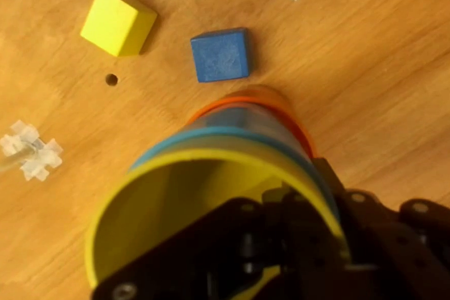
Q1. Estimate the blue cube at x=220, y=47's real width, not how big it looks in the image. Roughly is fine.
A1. Something like 4cm.

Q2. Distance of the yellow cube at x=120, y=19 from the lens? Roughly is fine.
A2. 24cm, roughly.

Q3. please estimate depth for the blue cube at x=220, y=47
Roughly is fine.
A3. Looks like 23cm.

